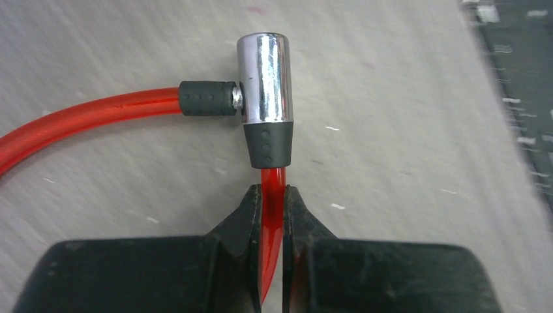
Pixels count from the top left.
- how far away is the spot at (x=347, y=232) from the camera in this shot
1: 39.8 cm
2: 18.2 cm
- 2
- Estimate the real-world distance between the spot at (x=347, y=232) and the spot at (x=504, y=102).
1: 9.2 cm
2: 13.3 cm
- 2
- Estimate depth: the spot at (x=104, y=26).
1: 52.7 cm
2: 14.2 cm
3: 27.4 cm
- 2
